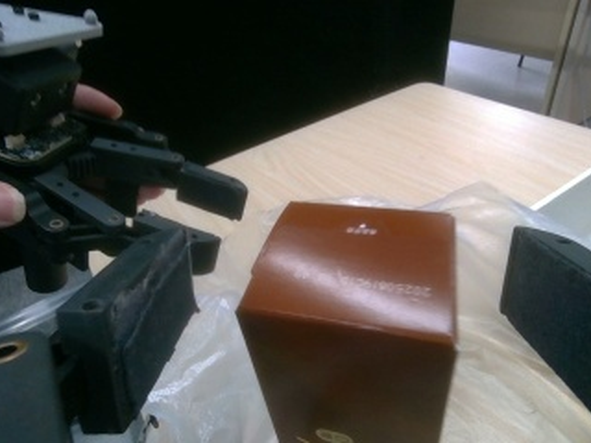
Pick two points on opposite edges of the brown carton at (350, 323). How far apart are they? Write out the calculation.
Actual size ~ 5.1 cm
Opposite edges: (241, 323), (455, 323)
Size in the image = 455 - 241 = 214 px
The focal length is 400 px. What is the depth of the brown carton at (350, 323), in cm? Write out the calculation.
Distance from the camera = focal length * actual size / size in the image = 400 * 5.1 / 214 = 9.5 cm
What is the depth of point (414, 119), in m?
0.592
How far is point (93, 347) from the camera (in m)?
0.062
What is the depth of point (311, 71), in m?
1.423
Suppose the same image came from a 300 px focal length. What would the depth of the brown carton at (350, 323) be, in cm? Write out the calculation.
Distance from the camera = focal length * actual size / size in the image = 300 * 5.1 / 214 = 7.1 cm
